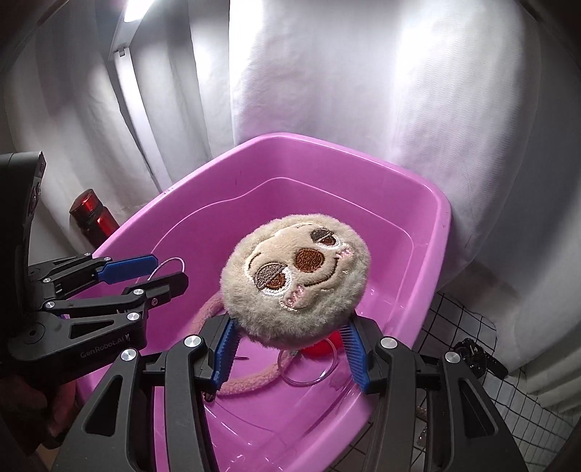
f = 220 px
Of the two, the surface at (x=480, y=298) and the view-blocking plush at (x=294, y=275), the farther is the surface at (x=480, y=298).
The real-world distance between the surface at (x=480, y=298) and the view-blocking plush at (x=294, y=275) is approximately 0.361 meters.
The estimated depth of the surface at (x=186, y=334) from the camera is 0.286 meters.
Measured from the camera, the surface at (x=231, y=268) is 0.097 meters away.
The distance separating the surface at (x=205, y=91) and the surface at (x=210, y=354) is roughly 0.413 meters.
Judging by eye, the surface at (x=205, y=91) is 0.305 meters from the camera.
Measured from the camera, the surface at (x=353, y=234) is 0.107 meters away.
